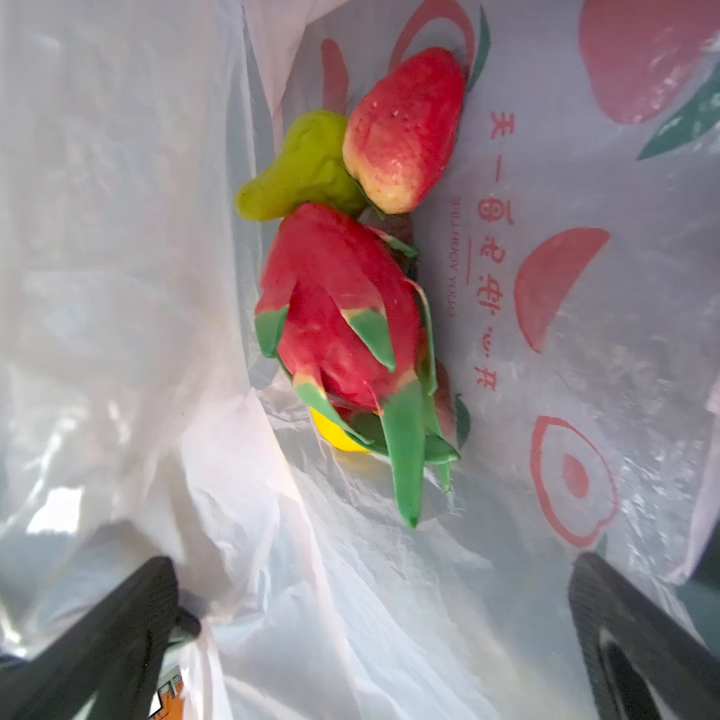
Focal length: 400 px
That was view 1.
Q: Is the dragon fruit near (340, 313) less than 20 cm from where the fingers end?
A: Yes.
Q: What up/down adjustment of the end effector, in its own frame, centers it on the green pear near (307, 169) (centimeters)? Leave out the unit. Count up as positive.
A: +6.9
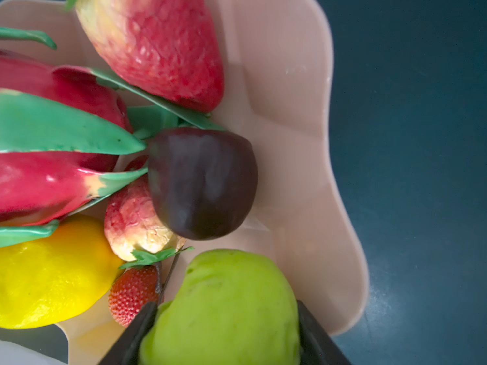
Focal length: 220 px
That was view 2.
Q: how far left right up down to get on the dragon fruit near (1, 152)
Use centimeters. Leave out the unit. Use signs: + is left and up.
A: +8.2, +6.2
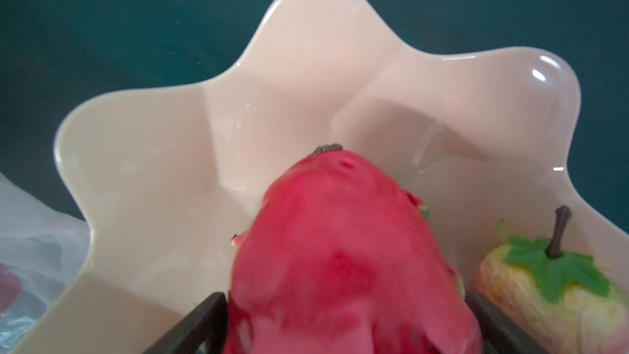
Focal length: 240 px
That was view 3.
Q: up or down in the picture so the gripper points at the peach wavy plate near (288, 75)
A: up
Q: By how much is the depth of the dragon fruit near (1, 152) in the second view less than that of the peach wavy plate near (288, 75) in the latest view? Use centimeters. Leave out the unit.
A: 5.4
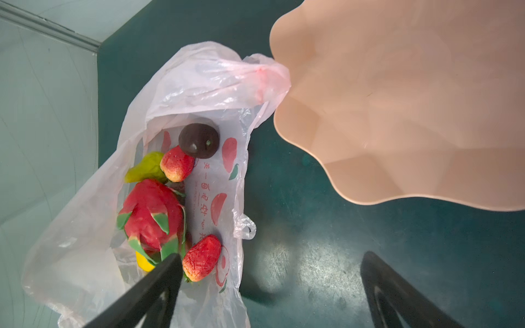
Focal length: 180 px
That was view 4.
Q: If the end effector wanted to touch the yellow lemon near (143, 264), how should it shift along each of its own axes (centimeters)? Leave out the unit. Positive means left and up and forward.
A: +23.4, -23.7, +16.8
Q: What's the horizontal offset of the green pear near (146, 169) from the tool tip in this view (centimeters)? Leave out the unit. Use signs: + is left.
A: +23.5
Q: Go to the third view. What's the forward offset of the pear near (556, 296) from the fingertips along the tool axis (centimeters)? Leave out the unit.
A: 0.8
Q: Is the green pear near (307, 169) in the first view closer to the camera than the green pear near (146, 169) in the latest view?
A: Yes.
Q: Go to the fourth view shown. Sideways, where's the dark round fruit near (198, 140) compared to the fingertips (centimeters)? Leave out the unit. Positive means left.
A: +10.8
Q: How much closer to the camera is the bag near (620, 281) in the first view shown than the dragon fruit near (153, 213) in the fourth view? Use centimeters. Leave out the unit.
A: 14.1
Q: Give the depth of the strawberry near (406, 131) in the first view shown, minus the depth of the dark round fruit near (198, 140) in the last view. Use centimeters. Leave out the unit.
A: -9.6
